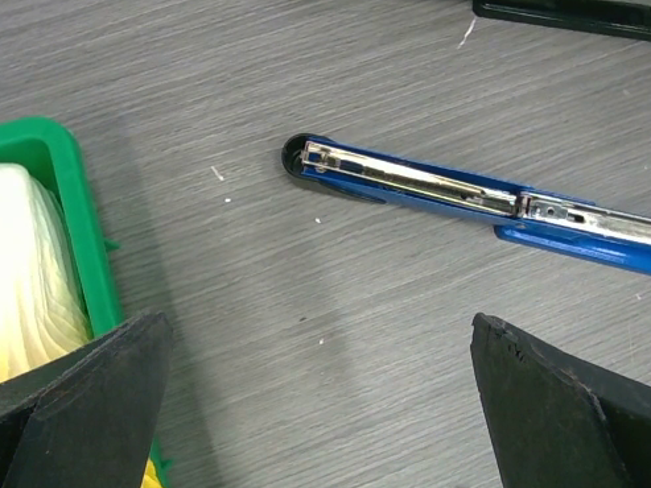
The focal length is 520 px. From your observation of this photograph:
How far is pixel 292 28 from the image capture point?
33.3 centimetres

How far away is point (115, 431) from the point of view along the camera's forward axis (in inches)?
4.26

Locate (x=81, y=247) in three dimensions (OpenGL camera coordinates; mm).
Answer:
(-115, -2, -244)

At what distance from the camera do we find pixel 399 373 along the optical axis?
12.05 inches

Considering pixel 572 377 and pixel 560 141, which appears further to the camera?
pixel 560 141

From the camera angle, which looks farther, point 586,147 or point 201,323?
point 586,147

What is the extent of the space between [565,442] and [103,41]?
335 mm

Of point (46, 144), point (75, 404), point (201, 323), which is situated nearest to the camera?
point (75, 404)

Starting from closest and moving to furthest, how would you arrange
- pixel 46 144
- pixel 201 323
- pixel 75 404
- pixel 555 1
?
pixel 75 404, pixel 46 144, pixel 201 323, pixel 555 1

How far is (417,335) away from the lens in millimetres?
310

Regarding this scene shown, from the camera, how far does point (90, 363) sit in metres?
0.101

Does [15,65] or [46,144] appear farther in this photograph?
[15,65]

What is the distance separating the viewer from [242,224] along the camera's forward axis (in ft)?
1.025

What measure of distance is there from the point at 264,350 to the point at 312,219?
0.272 ft

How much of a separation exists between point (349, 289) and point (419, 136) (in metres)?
0.107

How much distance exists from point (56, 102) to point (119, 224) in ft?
0.280

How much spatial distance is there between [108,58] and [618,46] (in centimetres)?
33.2

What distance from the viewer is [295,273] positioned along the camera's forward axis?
0.311 m

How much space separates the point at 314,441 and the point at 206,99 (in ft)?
0.708

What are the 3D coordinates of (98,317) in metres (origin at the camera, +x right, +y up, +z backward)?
(-0.105, -0.034, -0.239)

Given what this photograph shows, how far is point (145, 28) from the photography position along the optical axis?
326mm

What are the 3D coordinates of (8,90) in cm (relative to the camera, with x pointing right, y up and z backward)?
(-19.1, 9.2, -31.4)

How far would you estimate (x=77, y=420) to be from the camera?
0.092 meters
